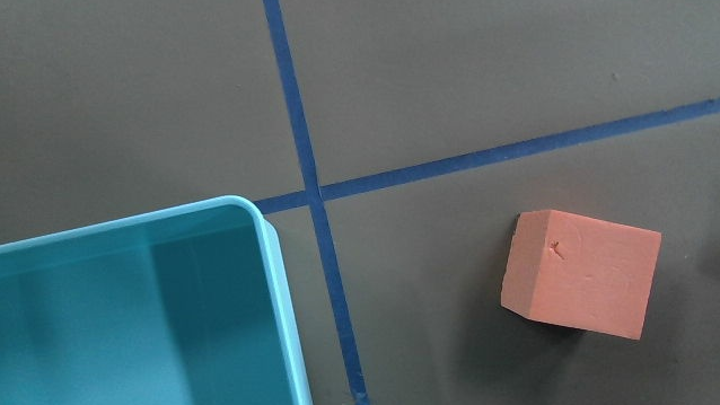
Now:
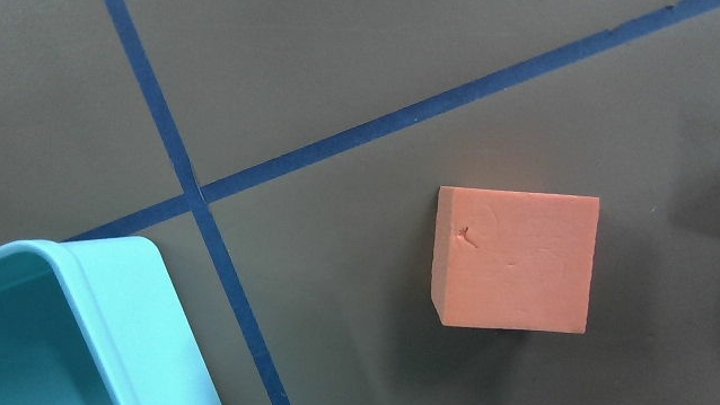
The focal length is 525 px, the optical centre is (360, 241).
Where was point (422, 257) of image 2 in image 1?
[496, 271]
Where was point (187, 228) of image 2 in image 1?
[303, 219]
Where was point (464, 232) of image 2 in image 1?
[554, 246]
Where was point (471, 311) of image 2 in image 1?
[552, 310]
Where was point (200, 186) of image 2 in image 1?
[320, 186]
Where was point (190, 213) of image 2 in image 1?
[307, 207]
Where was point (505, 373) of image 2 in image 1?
[551, 379]
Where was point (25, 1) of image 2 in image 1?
[200, 13]
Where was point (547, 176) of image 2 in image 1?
[605, 218]
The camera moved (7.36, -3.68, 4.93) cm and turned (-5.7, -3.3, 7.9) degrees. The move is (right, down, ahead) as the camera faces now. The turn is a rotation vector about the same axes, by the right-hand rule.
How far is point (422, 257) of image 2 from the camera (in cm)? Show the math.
In image 1: (496, 271)
Lens distortion: small
With the camera's turn undone = (496, 271) rotated by (5.7, 3.3, -7.9) degrees = (528, 198)
Parallax in x = 528 - 422 = 106 px
Pixels from centre = 528 - 360 = 168 px
Depth = (focal length * move right - pixels from centre * move ahead) / parallax = (525 * 7.36 - 168 * 4.93) / 106 = (3864 - 828.24) / 106 = 3035.76 / 106 = 28.6 cm
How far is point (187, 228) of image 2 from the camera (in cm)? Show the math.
In image 1: (303, 219)
Lens distortion: small
With the camera's turn undone = (303, 219) rotated by (5.7, 3.3, -7.9) degrees = (327, 173)
Parallax in x = 327 - 187 = 140 px
Pixels from centre = 327 - 360 = -33 px
Depth = (focal length * move right - pixels from centre * move ahead) / parallax = (525 * 7.36 - (-33) * 4.93) / 140 = (3864 - (-162.69)) / 140 = 4026.69 / 140 = 28.8 cm
